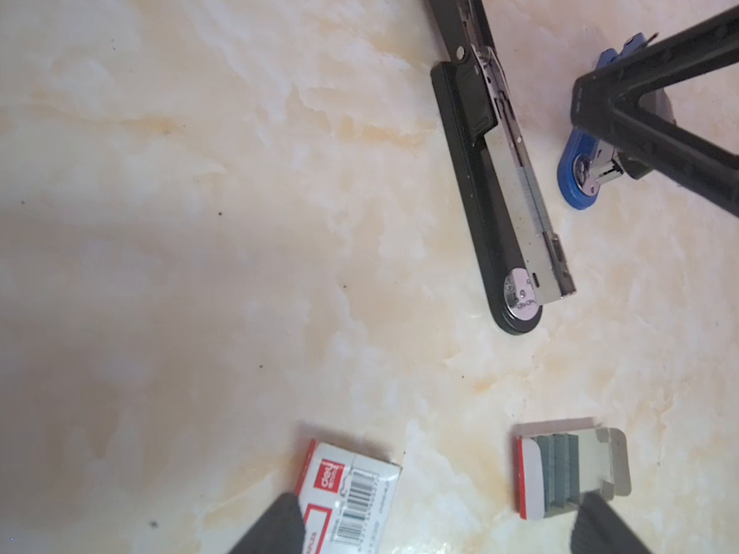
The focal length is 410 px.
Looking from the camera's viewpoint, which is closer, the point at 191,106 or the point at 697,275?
the point at 191,106

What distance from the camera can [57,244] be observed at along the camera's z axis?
0.155m

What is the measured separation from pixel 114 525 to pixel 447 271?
0.161m

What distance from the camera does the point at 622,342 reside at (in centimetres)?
26.9

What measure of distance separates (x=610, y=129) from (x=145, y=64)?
179mm

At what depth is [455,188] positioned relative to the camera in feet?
0.755

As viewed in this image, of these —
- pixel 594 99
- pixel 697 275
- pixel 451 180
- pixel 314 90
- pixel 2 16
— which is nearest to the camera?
pixel 594 99

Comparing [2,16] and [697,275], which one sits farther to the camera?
[697,275]

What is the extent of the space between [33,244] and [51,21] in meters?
0.077

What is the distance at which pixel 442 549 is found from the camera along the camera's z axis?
0.189 metres

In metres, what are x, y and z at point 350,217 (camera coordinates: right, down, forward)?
(-0.007, -0.026, 0.200)

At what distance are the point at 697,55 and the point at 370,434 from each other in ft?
0.585

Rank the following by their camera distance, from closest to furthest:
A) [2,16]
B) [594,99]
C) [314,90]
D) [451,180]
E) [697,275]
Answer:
[594,99] → [2,16] → [314,90] → [451,180] → [697,275]

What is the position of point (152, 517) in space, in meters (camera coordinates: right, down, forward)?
(-0.071, 0.075, 0.151)

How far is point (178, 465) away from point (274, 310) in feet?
0.197

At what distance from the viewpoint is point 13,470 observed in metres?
0.141

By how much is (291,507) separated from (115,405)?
9.0 centimetres

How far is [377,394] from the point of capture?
190mm

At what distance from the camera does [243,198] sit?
18.2 centimetres

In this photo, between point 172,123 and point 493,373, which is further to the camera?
point 493,373

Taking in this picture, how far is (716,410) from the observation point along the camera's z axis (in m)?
0.307

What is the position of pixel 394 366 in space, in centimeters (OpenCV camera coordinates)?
(1.3, 4.0, 19.5)

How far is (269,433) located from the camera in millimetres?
169
